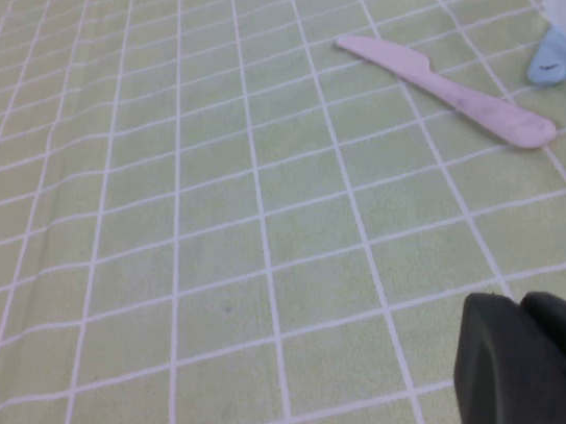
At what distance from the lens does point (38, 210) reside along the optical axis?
0.401 metres

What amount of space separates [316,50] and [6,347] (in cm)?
27.6

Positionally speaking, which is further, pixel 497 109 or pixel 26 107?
pixel 26 107

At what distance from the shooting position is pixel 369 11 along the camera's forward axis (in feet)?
1.533

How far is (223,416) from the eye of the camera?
26.0 cm

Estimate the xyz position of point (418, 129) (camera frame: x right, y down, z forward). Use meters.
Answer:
(0.075, -0.046, 0.353)

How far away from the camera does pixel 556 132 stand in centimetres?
32.1

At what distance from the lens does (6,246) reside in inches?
15.08

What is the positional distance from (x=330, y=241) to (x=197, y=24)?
0.299 meters

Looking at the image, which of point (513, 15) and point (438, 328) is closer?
point (438, 328)

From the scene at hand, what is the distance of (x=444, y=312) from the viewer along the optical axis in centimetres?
26.6

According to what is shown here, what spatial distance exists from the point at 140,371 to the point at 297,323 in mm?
75

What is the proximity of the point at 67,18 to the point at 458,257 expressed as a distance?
0.498 metres

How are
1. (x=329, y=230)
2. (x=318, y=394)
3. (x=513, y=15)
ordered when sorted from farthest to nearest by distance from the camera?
(x=513, y=15) → (x=329, y=230) → (x=318, y=394)

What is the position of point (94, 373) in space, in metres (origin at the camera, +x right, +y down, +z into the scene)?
(-0.087, 0.075, 0.295)

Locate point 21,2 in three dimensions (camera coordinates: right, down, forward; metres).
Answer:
(-0.289, -0.232, 0.701)

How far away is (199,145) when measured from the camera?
40.4 cm

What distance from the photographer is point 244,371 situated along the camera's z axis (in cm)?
27.3

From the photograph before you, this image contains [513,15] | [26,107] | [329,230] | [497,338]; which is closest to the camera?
[497,338]

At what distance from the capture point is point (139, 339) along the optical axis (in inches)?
11.90

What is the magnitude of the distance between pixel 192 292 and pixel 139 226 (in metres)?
0.069

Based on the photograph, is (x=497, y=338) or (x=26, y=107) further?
(x=26, y=107)

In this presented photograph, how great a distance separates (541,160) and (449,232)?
0.202ft
